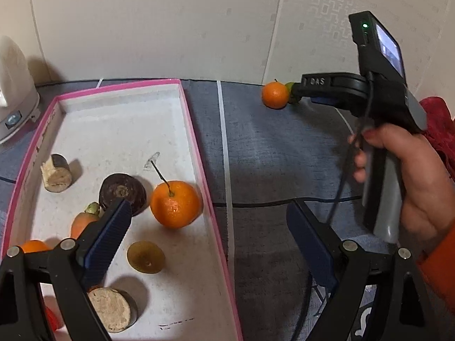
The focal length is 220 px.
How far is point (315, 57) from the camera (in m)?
0.295
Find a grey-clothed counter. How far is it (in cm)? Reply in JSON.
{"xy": [280, 158], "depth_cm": 23.2}
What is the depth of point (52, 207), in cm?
16.6
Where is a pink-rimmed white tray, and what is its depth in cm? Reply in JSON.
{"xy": [197, 163], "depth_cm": 18.8}
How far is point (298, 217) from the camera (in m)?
0.095
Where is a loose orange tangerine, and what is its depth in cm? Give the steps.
Pixel: (275, 95)
Opposite edges: (274, 109), (276, 80)
Span in pixels = √((276 - 274)² + (109 - 80)²) = 29 px
Physical span ≈ 3.9 cm
Distance = focal length · physical span / span in pixels = 220 · 3.9 / 29 = 29.6 cm
